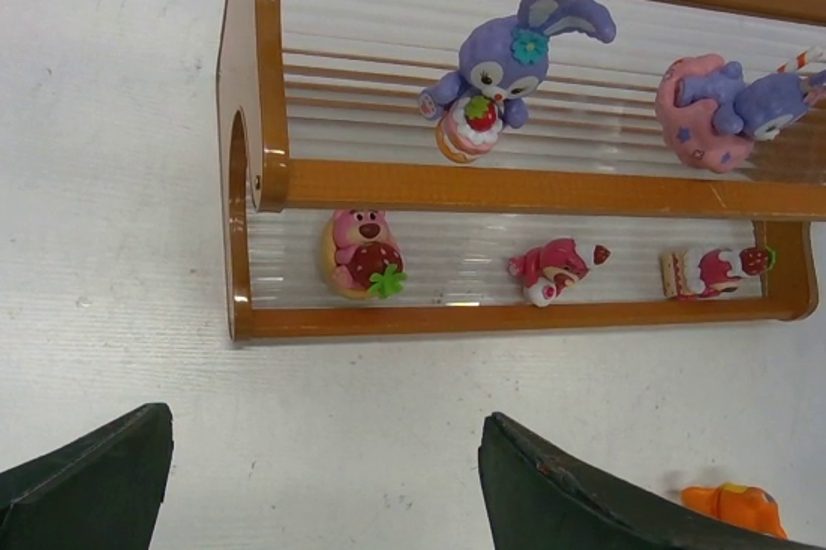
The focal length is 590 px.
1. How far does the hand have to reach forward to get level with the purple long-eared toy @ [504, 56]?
about 15.5cm
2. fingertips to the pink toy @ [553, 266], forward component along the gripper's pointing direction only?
about 22.8cm
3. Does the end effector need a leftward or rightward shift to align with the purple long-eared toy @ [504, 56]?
right
